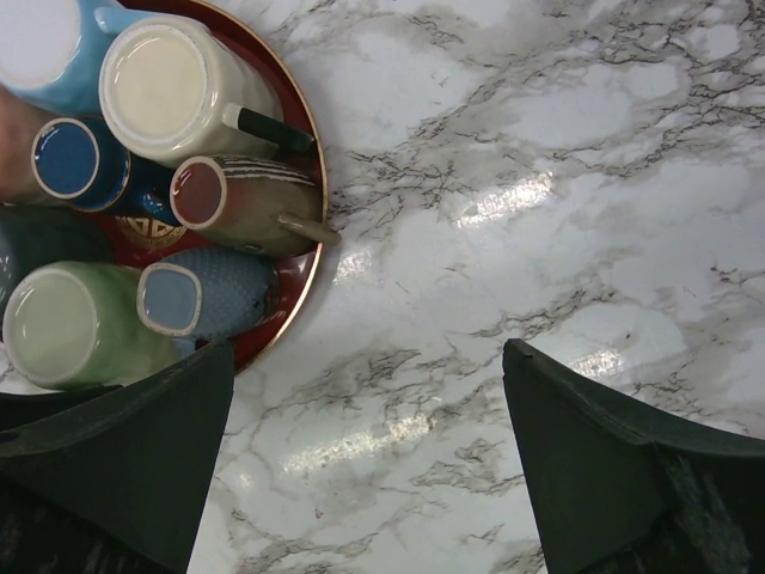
Horizontal side of the cream mug at pixel (182,98) where the fingertips appear: right
Best lateral move for the gripper to line up with the dark blue mug at pixel (80,164): left.
